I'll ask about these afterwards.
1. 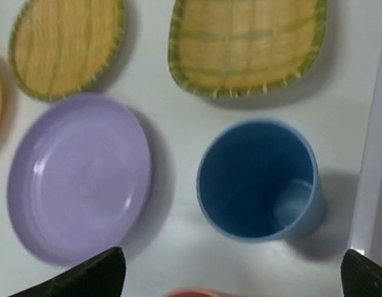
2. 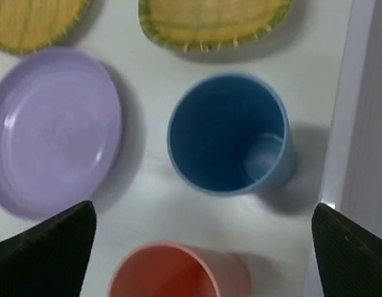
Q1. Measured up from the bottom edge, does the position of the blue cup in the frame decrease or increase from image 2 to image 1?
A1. Decrease

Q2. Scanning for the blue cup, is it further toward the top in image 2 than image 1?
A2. Yes

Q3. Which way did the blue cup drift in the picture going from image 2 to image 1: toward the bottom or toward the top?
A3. Toward the bottom

